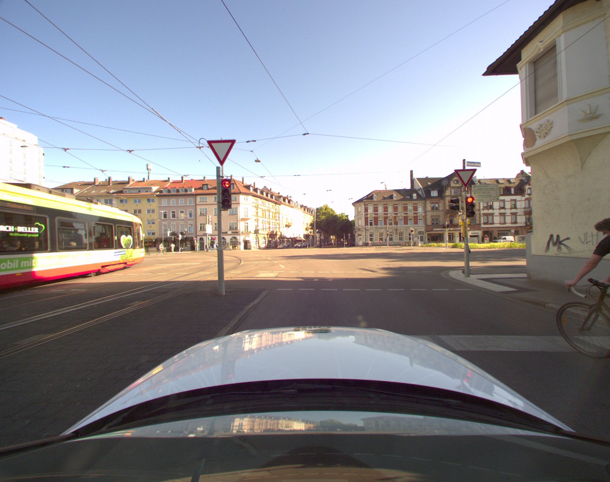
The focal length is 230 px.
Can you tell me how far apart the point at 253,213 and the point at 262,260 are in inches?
1774

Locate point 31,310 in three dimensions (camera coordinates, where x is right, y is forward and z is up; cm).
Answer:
(-600, 493, -150)

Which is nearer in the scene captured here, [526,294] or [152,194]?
[526,294]

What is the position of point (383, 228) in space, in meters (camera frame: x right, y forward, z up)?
(18.70, 57.25, 2.85)

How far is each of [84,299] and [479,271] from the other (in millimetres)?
13924

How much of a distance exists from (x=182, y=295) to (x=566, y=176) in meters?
11.3

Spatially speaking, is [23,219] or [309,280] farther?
[23,219]

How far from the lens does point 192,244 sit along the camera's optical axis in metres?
58.9

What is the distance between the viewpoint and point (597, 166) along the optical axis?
19.0 ft

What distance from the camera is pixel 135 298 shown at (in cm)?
592

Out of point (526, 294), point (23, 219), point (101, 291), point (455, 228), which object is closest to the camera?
point (526, 294)

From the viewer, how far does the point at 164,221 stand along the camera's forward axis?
5845cm

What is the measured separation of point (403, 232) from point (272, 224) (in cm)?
3821

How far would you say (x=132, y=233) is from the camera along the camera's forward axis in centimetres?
1346

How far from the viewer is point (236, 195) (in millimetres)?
58132

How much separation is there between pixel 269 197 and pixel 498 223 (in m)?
62.6

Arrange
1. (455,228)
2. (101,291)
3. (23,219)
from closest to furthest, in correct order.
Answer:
(101,291), (23,219), (455,228)

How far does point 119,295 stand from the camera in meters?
6.34

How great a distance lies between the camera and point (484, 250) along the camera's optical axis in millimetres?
24024

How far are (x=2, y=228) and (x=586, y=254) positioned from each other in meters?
12.5

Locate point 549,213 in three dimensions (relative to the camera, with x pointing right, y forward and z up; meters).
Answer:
(7.38, 7.00, 0.80)

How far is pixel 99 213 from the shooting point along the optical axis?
10.5 m

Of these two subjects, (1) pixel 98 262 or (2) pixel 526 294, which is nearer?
(2) pixel 526 294
